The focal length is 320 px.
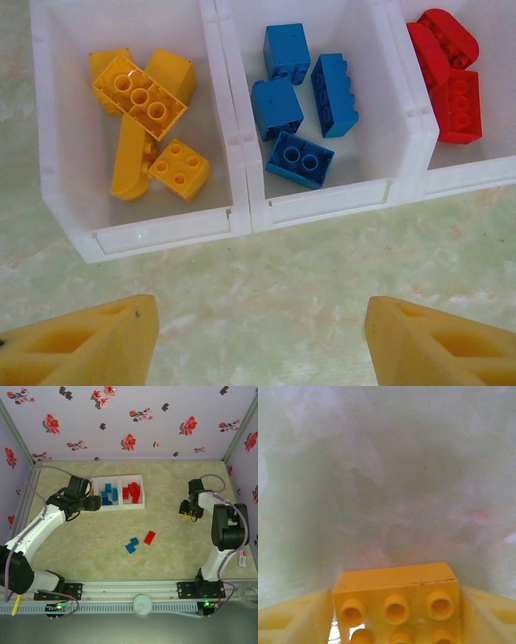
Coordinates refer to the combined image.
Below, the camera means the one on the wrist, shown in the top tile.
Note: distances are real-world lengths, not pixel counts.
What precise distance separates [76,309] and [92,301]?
0.042 feet

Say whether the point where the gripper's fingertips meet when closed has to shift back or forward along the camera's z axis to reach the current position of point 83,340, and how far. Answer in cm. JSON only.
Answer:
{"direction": "back", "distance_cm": 2.5}

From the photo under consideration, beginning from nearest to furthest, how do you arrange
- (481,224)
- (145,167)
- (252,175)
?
(252,175), (145,167), (481,224)

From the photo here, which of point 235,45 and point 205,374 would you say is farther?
point 205,374

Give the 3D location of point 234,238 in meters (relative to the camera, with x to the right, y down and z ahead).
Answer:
(-0.019, 0.038, 0.264)

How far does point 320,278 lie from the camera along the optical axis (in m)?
0.263

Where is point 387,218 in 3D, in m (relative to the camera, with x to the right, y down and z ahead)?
(0.114, 0.023, 0.278)

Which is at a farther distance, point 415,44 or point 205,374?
point 415,44

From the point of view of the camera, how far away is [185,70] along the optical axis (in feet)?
0.830

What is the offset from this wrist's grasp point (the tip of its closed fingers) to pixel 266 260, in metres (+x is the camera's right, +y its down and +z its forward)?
(0.007, 0.026, 0.168)

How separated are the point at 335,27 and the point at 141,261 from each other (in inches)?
10.27

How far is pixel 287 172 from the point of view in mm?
255

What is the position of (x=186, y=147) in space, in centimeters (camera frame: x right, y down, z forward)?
(-5.3, -3.3, 23.3)

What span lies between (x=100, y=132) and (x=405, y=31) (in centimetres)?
25.1

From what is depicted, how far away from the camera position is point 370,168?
0.267 metres

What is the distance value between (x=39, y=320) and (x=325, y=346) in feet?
0.732

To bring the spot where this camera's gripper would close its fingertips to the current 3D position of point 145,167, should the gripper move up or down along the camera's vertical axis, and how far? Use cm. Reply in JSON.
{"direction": "up", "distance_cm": 4.9}

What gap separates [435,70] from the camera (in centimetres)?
27.2

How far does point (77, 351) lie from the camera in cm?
6.0

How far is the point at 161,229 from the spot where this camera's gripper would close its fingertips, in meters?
0.142

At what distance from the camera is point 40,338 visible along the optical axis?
0.067 meters

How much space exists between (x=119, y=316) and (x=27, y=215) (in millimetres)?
238

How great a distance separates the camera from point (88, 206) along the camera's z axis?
8.81 inches

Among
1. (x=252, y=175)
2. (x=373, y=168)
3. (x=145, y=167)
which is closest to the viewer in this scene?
(x=252, y=175)

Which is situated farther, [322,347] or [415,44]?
[415,44]

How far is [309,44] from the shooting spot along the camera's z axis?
0.295 metres

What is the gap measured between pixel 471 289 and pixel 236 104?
0.826 ft
